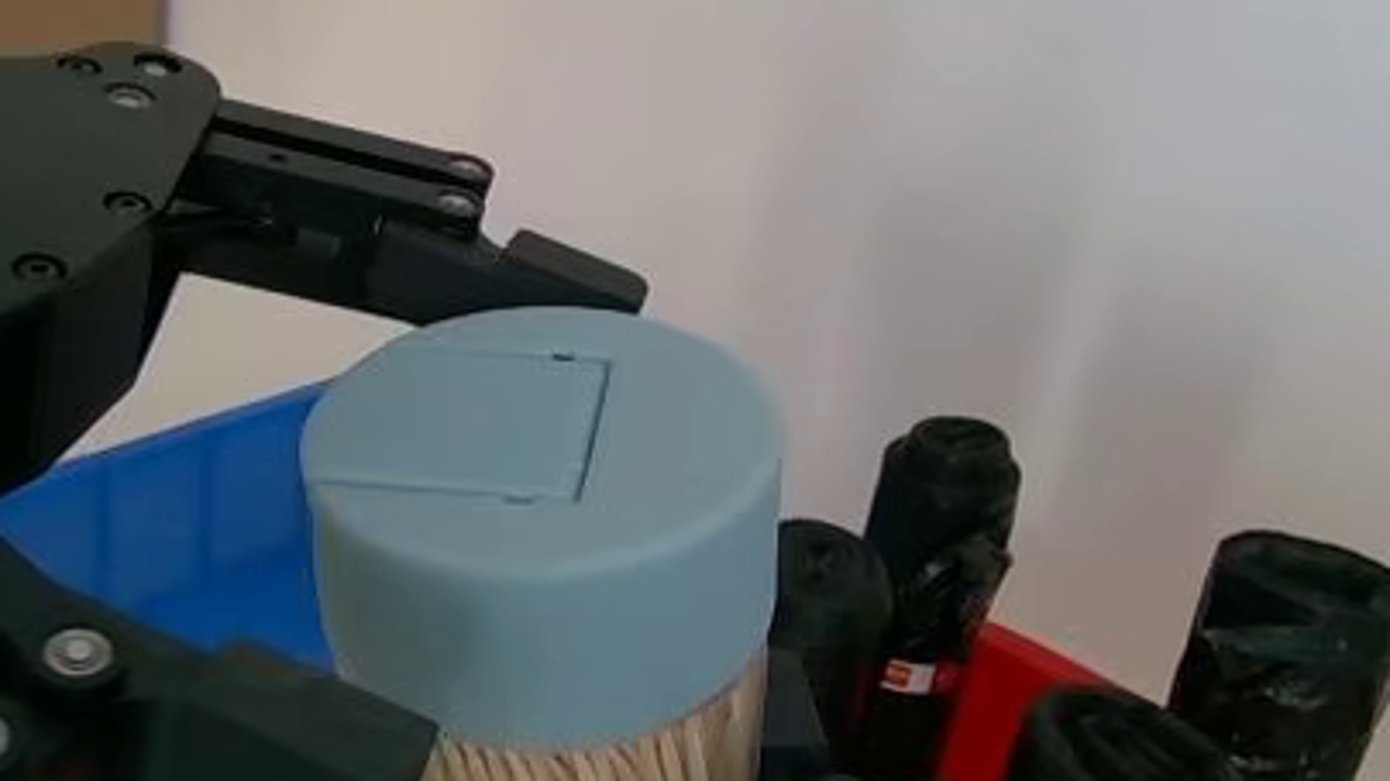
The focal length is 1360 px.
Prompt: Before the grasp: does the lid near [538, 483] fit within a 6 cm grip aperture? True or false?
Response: true

